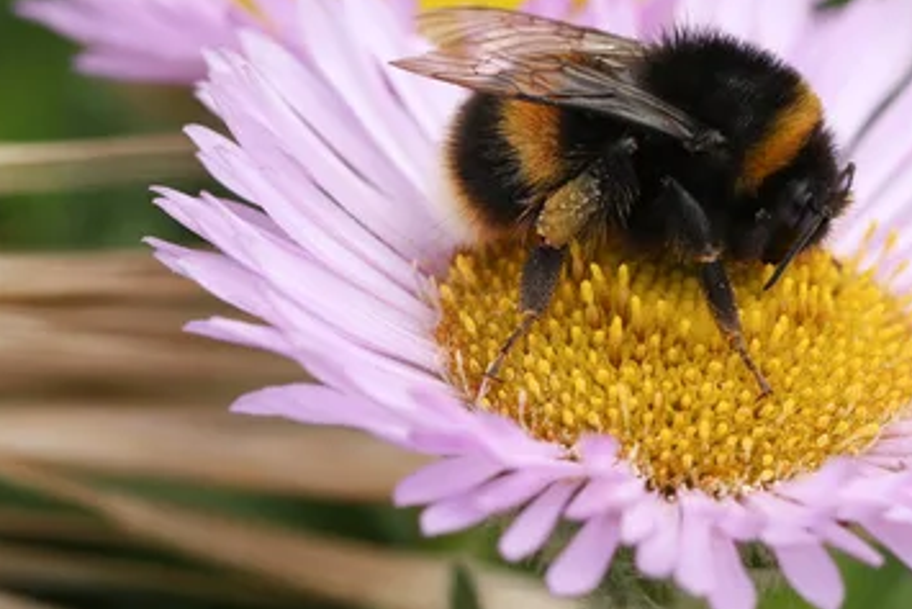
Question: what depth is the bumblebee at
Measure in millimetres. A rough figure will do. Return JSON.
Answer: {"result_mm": 113}

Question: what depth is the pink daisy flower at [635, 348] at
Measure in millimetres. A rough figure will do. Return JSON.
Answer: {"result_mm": 115}

